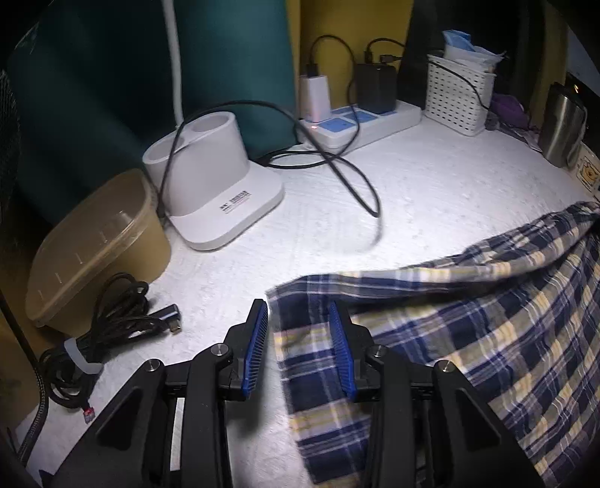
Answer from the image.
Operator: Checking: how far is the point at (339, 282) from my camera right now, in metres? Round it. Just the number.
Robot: 0.12
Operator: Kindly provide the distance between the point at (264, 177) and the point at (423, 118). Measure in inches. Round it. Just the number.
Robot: 11
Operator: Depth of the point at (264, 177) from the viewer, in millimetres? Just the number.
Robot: 207
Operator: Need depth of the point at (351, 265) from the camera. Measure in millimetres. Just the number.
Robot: 154
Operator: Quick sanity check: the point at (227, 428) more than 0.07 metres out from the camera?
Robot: Yes
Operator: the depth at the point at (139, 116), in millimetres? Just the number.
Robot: 143
